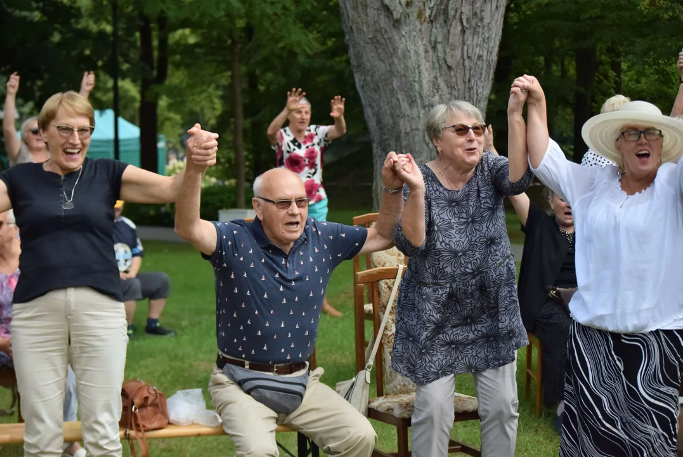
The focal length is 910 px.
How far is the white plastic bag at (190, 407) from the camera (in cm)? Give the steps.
Edge pixels: (168, 418), (221, 418)
Physical size ≈ 25.3 cm
Size in pixels = 221 − 168 = 53 px
Distance from the camera = focal length × physical size / size in pixels = 910 × 25.3 / 53 = 434.4 cm
